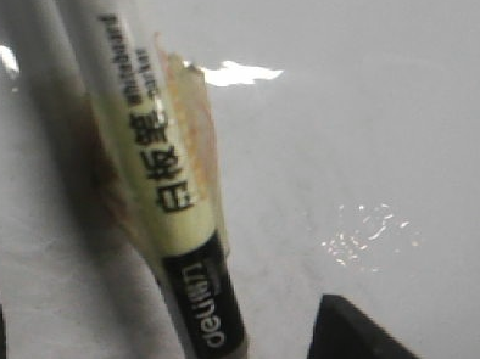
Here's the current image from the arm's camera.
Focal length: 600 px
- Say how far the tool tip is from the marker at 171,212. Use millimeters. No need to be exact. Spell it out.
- Twenty-five millimetres
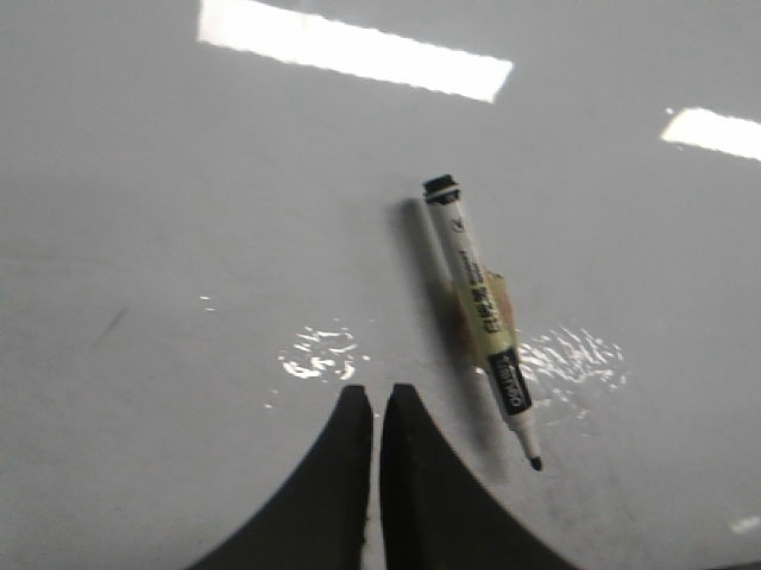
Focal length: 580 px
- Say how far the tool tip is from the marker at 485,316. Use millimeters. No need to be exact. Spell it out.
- One hundred thirty-seven millimetres
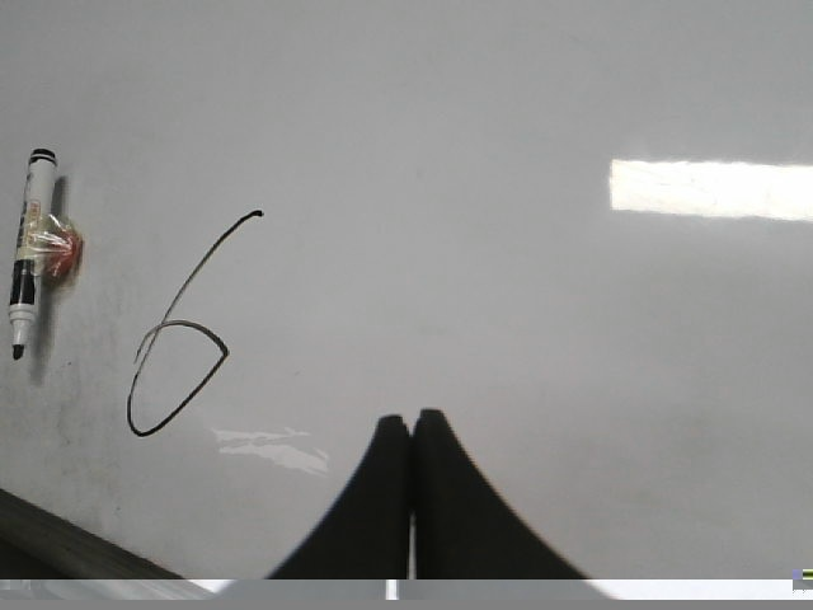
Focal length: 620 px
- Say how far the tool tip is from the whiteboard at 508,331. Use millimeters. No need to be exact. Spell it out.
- One hundred thirty-nine millimetres
